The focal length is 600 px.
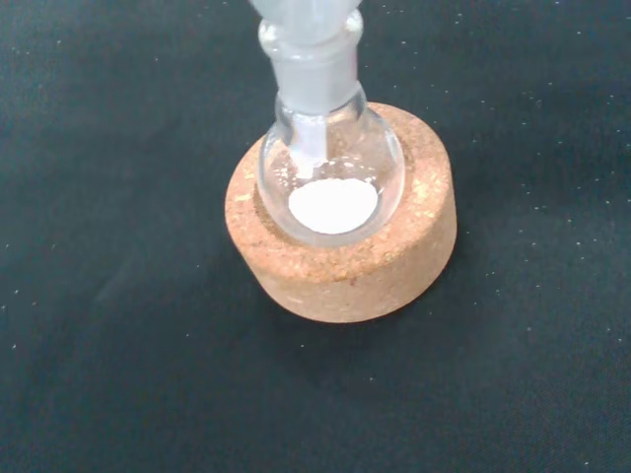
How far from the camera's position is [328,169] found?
7.49 inches

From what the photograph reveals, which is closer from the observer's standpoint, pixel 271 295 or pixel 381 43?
pixel 271 295

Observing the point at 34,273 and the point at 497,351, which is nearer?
the point at 497,351

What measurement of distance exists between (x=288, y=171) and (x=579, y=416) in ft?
0.369

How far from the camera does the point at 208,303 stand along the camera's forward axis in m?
0.226

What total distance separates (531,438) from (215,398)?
100mm

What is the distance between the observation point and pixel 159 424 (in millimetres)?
202

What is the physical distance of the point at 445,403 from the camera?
0.603ft

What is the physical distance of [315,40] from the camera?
14.9 centimetres

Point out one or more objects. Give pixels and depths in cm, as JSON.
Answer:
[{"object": "round-bottom flask", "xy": [331, 174], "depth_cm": 19.1}]

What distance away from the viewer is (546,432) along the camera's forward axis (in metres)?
0.173

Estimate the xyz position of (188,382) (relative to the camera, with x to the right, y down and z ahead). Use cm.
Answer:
(-4.5, 5.0, 20.9)

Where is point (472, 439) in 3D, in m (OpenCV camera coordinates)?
(0.045, 0.059, 0.176)

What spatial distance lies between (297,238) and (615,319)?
0.101 m

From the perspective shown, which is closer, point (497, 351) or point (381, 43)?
point (497, 351)

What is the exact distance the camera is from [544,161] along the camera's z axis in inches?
8.93

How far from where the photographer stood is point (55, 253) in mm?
260

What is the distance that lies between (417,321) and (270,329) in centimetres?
5.2
